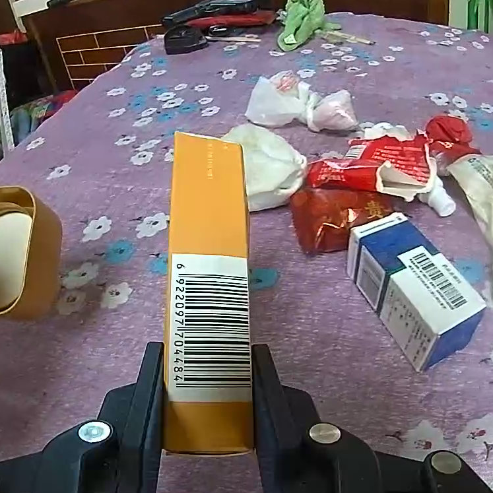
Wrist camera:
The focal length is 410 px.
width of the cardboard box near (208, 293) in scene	2.2 centimeters
